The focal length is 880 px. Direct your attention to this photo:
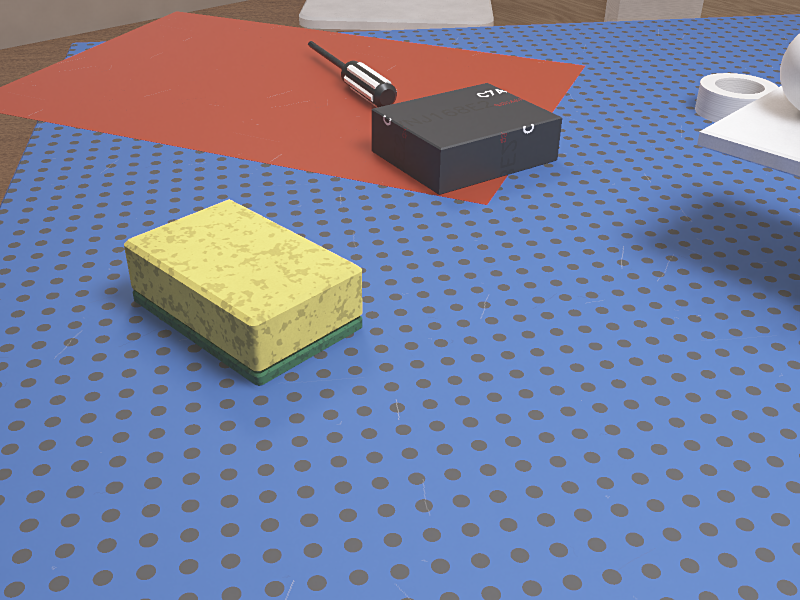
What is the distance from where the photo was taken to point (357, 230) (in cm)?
44.8

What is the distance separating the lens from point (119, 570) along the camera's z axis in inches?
10.49

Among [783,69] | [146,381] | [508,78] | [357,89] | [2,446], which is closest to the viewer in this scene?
[2,446]

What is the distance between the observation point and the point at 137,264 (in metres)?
0.37

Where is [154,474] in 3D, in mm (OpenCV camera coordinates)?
(-84, 60, 301)

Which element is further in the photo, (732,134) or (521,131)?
(521,131)

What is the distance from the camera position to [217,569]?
0.877 ft

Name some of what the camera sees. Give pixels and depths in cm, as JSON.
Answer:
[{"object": "box", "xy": [465, 136], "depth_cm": 48.1}, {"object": "screwdriver", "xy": [362, 79], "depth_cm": 59.5}]

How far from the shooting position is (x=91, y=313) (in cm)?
38.2

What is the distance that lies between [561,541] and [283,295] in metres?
0.14

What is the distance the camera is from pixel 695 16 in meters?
2.82

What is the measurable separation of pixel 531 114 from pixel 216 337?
253mm

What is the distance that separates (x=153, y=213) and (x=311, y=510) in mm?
231

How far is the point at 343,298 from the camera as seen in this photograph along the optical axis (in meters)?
0.36

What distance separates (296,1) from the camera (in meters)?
3.81

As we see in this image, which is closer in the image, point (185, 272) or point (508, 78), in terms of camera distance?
point (185, 272)

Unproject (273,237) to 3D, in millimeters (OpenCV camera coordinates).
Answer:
(-55, -27, 377)

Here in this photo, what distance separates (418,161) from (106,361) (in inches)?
8.39
